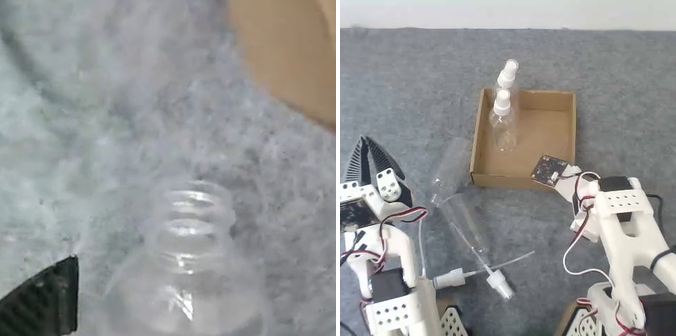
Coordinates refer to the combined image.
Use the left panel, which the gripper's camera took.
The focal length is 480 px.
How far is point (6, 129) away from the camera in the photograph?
12.3 centimetres

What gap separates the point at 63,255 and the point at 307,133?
0.250 ft

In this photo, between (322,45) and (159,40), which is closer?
(322,45)

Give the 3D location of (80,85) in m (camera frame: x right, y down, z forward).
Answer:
(-0.023, -0.021, 0.123)

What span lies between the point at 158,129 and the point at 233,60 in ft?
0.085

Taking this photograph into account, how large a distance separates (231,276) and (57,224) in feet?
0.175

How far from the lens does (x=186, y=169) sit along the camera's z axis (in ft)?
0.436

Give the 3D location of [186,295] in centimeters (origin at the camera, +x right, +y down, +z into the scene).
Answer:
(0.5, 3.6, 13.3)

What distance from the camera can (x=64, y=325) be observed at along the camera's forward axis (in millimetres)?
113

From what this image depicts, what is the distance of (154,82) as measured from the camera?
0.125 m

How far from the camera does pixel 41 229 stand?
0.431ft

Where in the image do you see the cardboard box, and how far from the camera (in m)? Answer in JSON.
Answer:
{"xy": [330, 39], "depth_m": 0.073}

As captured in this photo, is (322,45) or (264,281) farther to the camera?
(264,281)

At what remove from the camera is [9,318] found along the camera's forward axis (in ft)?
0.330

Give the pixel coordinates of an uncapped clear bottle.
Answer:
(187,305)

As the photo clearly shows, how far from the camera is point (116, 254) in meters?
0.136

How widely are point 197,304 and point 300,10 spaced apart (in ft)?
0.278

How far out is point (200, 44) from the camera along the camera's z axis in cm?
12.5
